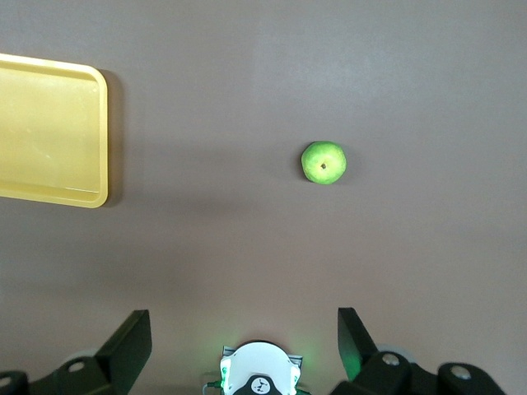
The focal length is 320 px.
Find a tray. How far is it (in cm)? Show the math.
Position in the image: (82, 196)
Opposite edges: (54, 61), (54, 202)
Size in pixels = 202 - 61 = 141 px
Real size: about 26.2 cm
Distance from the camera = focal length * real size / size in pixels = 320 * 26.2 / 141 = 59.5 cm
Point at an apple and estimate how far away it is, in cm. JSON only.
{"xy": [323, 162], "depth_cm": 54.7}
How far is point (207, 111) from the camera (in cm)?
59.1
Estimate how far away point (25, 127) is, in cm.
60.9
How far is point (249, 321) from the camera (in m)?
0.72
